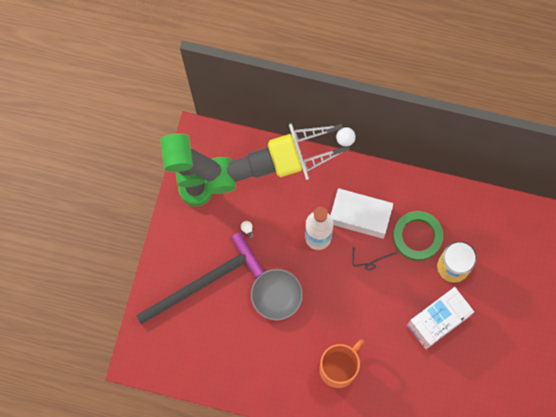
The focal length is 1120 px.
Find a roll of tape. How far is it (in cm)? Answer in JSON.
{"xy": [428, 221], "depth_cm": 258.3}
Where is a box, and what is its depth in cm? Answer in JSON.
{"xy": [360, 213], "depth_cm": 255.9}
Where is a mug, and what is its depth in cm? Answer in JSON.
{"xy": [340, 365], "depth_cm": 252.6}
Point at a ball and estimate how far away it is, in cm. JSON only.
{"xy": [346, 136], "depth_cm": 237.2}
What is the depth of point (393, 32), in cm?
343.5
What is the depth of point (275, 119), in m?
2.836
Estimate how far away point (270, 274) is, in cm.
256.3
